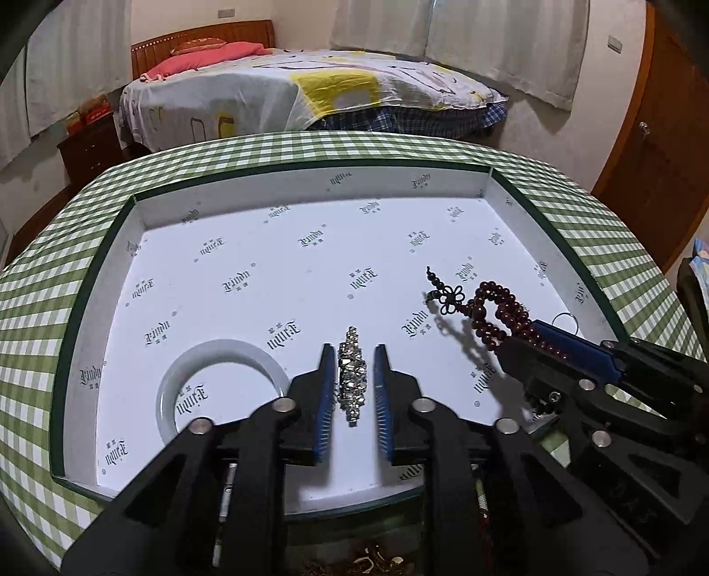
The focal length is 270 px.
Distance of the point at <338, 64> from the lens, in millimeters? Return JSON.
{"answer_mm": 569}
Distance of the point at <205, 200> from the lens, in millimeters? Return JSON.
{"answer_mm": 185}
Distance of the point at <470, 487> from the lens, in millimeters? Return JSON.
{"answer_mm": 45}
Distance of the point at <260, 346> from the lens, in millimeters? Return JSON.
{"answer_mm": 130}
